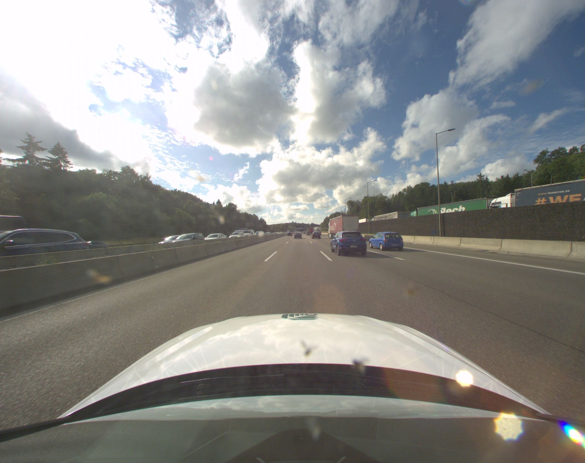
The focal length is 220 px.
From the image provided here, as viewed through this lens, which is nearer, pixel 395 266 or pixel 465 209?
pixel 395 266

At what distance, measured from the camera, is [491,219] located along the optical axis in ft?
63.5

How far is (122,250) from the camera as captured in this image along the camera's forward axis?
9367 mm

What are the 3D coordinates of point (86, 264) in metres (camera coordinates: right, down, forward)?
(-6.21, 1.01, 6.47)

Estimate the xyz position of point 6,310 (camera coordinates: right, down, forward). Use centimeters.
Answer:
(-590, 161, 445)

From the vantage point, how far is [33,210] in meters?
38.1

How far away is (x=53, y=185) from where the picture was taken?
161ft

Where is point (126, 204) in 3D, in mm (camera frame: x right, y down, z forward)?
(-49564, -7396, 63787)

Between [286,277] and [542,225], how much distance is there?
65.5 feet

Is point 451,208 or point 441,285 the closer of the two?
point 441,285

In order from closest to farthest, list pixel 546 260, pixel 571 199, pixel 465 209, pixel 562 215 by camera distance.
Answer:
1. pixel 546 260
2. pixel 562 215
3. pixel 571 199
4. pixel 465 209

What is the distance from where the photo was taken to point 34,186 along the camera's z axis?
154 ft

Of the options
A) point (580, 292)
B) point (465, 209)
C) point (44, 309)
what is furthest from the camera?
point (465, 209)

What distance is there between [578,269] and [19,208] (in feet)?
211

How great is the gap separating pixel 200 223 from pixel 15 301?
75.7 m

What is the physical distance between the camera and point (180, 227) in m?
63.9

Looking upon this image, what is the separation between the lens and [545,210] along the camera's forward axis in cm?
1556

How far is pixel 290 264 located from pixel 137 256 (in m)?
6.18

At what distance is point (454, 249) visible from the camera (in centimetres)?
1588

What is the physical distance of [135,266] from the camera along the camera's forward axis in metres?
8.34

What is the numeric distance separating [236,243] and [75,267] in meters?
15.6

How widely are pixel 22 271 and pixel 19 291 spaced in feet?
1.48
